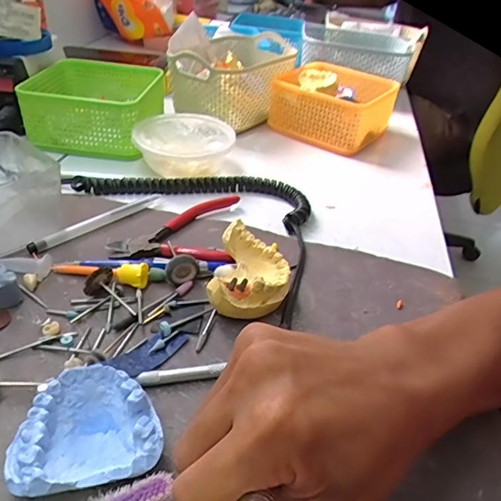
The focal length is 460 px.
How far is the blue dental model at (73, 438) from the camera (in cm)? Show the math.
Edges: (7, 448), (163, 448)
Physical size ≈ 7.9 cm
Apparent size = 163 - 7 = 156 px
Depth = focal length × physical size / apparent size = 460 × 7.9 / 156 = 23.3 cm
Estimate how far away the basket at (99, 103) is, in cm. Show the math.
Edges: (15, 94), (163, 111)
Physical size ≈ 17.4 cm
Apparent size = √((163 - 15)² + (111 - 94)²) = 149 px
Depth = focal length × physical size / apparent size = 460 × 17.4 / 149 = 53.7 cm
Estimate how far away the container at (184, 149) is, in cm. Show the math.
Edges: (131, 138), (236, 138)
Physical size ≈ 11.2 cm
Apparent size = 236 - 131 = 105 px
Depth = focal length × physical size / apparent size = 460 × 11.2 / 105 = 49.1 cm
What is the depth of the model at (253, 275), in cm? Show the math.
Edges: (240, 219), (240, 319)
Physical size ≈ 7.2 cm
Apparent size = 319 - 219 = 100 px
Depth = focal length × physical size / apparent size = 460 × 7.2 / 100 = 33.1 cm
